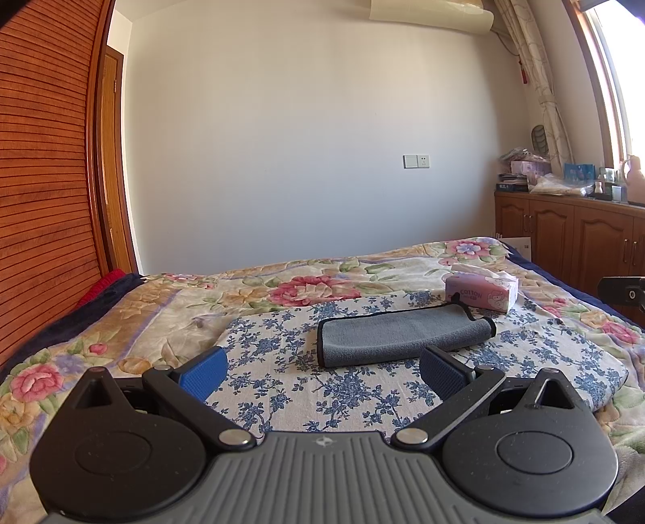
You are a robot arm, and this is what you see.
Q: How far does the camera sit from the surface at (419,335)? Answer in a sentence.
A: The z-distance from the camera to the surface at (419,335) is 0.49 m.
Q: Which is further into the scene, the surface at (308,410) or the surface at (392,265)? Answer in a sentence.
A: Depth comparison of the surface at (308,410) and the surface at (392,265): the farther is the surface at (392,265).
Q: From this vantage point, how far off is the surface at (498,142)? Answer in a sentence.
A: The estimated depth of the surface at (498,142) from the camera is 1.69 m.
